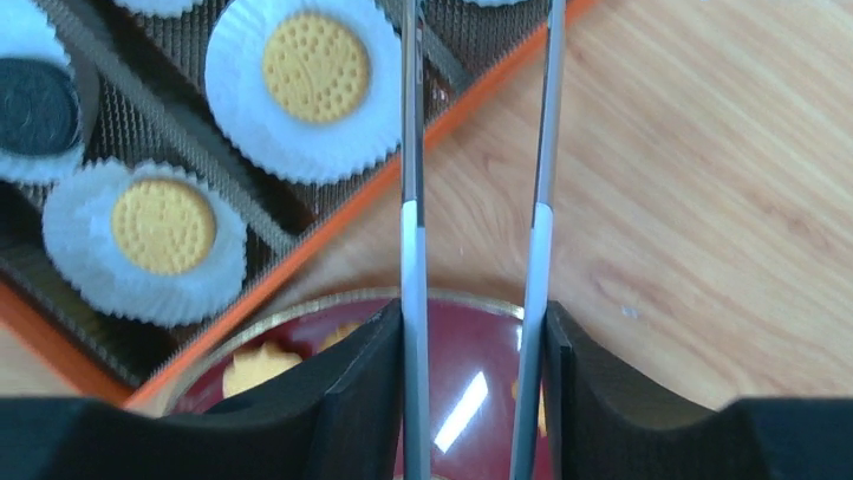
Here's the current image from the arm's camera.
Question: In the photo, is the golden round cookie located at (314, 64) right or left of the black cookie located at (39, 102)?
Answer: right

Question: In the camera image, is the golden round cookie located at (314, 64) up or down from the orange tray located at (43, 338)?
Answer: up

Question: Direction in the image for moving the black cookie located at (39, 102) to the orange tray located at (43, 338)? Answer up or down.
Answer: down

